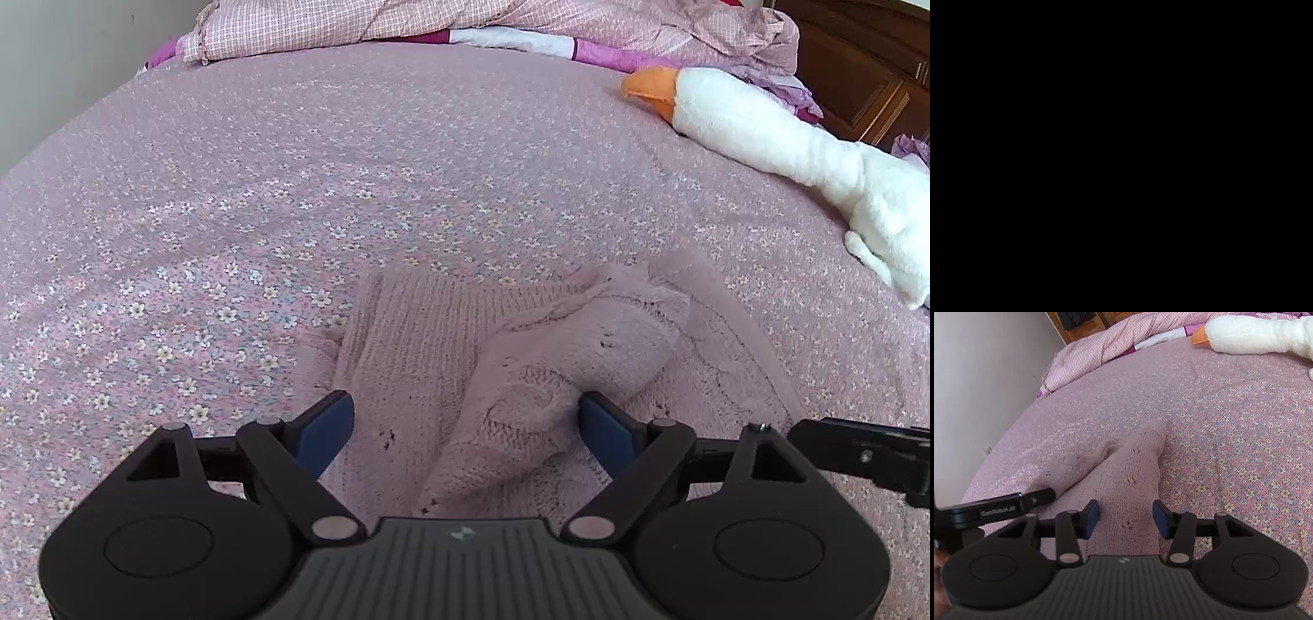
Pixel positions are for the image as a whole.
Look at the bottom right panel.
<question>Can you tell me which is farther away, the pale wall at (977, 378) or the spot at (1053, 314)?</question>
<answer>The spot at (1053, 314)</answer>
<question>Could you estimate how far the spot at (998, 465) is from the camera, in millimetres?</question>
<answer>About 560 millimetres</answer>
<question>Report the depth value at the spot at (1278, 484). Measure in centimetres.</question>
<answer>About 15.0 centimetres</answer>
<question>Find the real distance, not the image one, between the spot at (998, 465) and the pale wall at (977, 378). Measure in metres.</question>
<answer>About 1.597 metres</answer>
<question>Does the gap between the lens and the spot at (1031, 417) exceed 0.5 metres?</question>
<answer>Yep</answer>
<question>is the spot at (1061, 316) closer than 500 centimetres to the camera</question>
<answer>Yep</answer>
